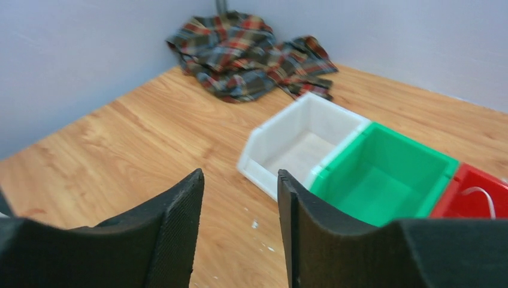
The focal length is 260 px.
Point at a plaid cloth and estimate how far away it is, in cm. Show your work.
Pixel: (223, 45)
Edge pixels: (178, 58), (326, 54)
Size in the image = √((326 - 178)² + (58 - 54)²) = 148 px
Real size ≈ 39.5 cm
Depth = focal length × real size / size in the image = 260 × 39.5 / 148 = 69.4 cm
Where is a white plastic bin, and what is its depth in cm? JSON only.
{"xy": [297, 142], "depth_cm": 47.7}
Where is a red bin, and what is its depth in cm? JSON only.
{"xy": [475, 195], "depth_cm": 32.2}
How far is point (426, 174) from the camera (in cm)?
35.9
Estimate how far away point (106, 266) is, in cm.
5.3
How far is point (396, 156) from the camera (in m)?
0.379
